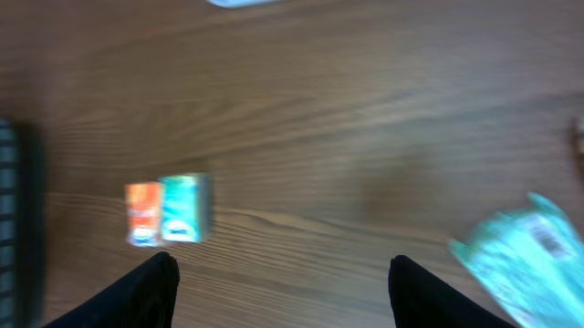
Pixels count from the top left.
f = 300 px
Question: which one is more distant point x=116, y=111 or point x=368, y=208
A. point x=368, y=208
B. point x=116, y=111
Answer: B. point x=116, y=111

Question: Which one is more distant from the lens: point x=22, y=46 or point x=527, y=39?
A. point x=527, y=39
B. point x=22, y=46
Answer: B. point x=22, y=46

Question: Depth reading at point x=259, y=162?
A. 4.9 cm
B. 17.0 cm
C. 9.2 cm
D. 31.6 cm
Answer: D. 31.6 cm

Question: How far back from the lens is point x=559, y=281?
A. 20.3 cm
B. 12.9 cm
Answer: A. 20.3 cm

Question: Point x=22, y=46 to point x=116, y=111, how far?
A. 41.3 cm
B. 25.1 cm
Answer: B. 25.1 cm

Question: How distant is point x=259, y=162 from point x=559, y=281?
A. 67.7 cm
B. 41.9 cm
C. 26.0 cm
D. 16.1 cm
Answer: C. 26.0 cm

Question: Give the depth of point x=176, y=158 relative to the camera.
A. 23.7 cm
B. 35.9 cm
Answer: B. 35.9 cm

